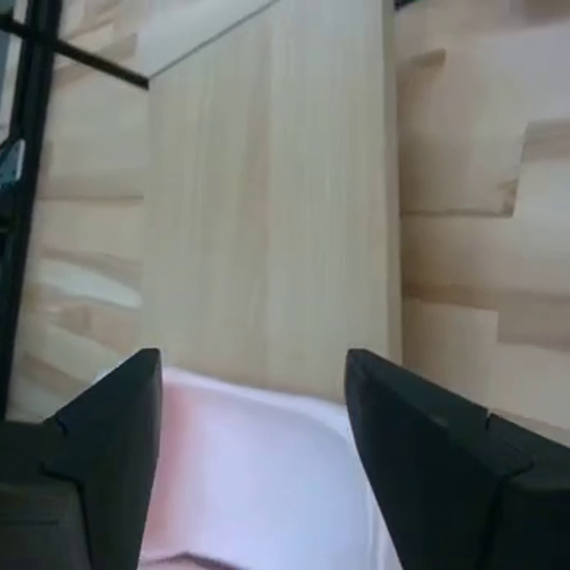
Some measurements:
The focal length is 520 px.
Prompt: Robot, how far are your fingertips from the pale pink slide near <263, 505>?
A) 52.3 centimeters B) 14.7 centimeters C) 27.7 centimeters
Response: B

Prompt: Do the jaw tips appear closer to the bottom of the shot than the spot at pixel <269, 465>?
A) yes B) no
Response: B

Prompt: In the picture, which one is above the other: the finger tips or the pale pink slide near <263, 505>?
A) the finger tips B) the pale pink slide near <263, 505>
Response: A

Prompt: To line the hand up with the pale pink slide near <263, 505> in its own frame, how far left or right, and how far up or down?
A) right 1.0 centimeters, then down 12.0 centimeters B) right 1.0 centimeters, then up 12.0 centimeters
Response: A

